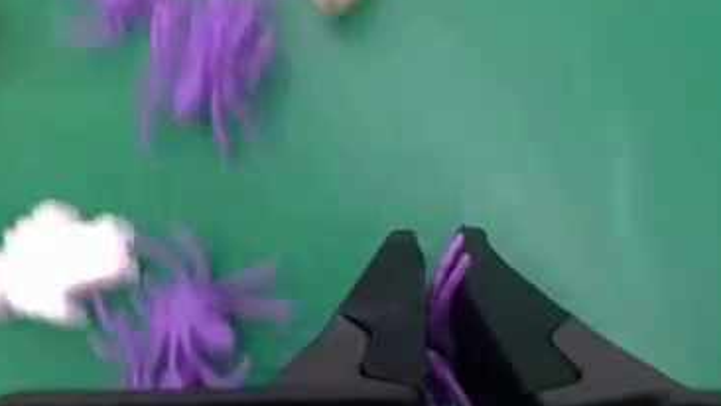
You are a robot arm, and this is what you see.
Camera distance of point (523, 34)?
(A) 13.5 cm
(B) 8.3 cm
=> A
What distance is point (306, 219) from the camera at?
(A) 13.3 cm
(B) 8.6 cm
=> A
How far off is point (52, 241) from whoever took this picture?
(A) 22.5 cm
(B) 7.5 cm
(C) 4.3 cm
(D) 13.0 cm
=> D
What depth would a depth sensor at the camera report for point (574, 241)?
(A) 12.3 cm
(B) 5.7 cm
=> A
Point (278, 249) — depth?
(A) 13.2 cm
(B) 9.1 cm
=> A
